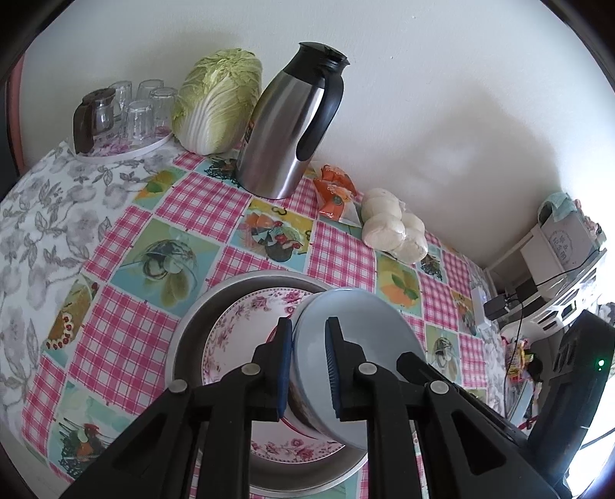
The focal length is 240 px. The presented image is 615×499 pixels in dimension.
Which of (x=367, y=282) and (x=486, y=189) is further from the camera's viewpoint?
(x=486, y=189)

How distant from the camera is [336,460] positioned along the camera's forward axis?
0.163m

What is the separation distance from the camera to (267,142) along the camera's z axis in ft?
1.105

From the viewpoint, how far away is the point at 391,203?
0.441m

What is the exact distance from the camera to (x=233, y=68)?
0.268 metres

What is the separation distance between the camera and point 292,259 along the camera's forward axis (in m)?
0.349

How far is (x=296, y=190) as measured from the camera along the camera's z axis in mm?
464

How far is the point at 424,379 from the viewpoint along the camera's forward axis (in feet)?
0.411

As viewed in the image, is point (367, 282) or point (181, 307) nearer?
point (181, 307)

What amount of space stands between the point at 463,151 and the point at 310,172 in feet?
1.301

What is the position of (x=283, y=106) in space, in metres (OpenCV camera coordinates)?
(-0.034, -0.208, 0.297)

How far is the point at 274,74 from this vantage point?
403 mm

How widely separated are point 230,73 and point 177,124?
0.140 m

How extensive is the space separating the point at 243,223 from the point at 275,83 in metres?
0.221

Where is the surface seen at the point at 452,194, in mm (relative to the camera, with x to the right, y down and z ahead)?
(402, -159, 560)

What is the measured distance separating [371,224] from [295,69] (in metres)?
0.289

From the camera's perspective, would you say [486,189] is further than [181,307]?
Yes

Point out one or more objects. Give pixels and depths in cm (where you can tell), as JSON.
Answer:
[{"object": "steel thermos jug", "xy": [292, 126], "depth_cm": 31.5}, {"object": "round metal pan", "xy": [188, 327], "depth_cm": 17.6}, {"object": "light blue bowl", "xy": [362, 338]}, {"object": "pink floral plate", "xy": [235, 338], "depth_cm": 21.1}, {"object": "orange packet", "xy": [333, 190], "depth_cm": 43.0}, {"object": "cabbage", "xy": [219, 103], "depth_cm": 30.6}]
